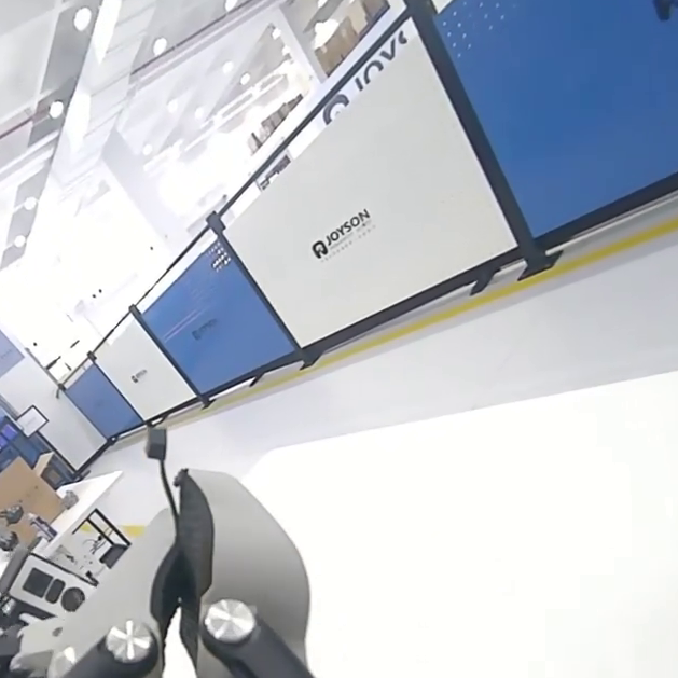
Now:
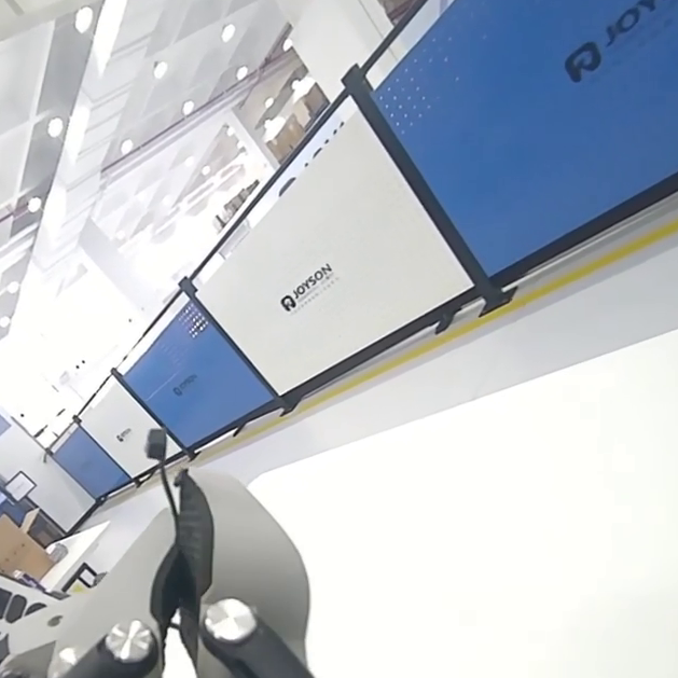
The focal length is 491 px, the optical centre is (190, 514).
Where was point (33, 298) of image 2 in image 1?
[51, 216]
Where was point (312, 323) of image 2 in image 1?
[342, 273]
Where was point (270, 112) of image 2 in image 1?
[322, 13]
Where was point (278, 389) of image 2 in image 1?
[300, 341]
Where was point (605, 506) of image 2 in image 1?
[582, 548]
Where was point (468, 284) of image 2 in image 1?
[511, 243]
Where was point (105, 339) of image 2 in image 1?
[124, 266]
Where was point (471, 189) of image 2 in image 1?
[530, 136]
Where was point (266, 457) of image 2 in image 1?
[282, 419]
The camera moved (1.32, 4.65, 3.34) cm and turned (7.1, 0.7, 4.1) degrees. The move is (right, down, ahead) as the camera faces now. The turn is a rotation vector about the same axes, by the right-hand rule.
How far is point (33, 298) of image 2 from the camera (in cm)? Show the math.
Same point in image 1: (51, 216)
Lens distortion: small
Corrected for the turn = (51, 216) rotated by (-7.1, -0.7, -4.1) degrees = (36, 303)
Shift in y = 303 - 298 = 5 px, too small to triangulate
Estimated depth: about 624.6 cm
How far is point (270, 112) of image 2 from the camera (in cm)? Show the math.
Same point in image 1: (322, 13)
Lens distortion: small
Corrected for the turn = (322, 13) rotated by (-7.1, -0.7, -4.1) degrees = (272, 118)
Shift in y = 118 - 112 = 6 px, too small to triangulate
Estimated depth: about 583.4 cm
